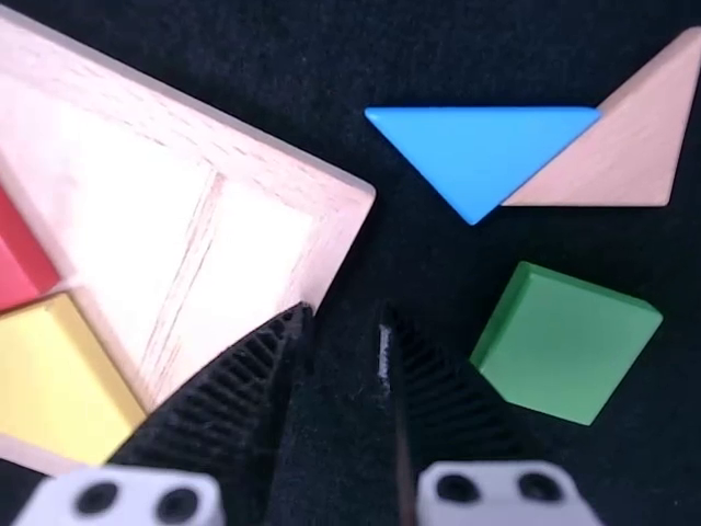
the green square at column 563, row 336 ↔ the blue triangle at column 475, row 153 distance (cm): 5
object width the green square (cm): 4
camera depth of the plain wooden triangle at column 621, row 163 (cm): 10
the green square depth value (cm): 12
